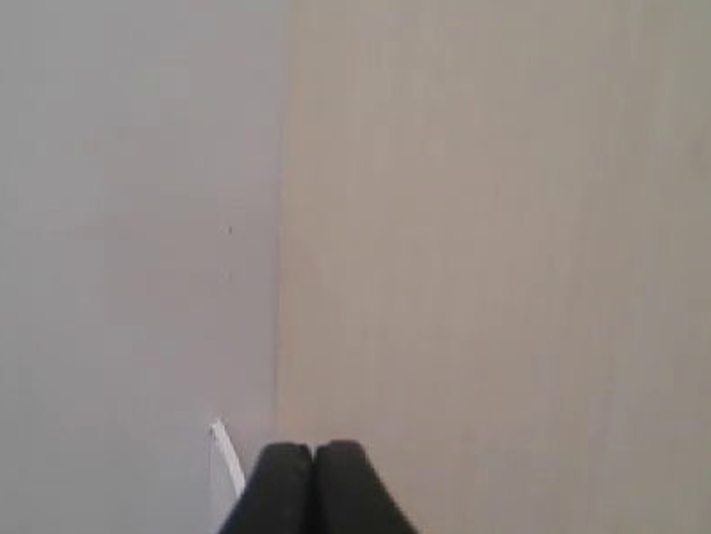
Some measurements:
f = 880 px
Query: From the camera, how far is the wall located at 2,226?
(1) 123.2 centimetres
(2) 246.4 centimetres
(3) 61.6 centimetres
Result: 3
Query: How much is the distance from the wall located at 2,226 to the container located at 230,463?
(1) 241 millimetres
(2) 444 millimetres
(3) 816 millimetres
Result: 1
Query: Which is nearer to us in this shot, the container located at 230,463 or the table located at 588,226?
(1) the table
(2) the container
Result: 1
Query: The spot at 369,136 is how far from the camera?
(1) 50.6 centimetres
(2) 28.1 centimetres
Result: 1
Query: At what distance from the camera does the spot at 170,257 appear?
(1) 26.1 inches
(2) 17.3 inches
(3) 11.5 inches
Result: 1
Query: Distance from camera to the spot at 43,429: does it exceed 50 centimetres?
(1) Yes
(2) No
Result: 1
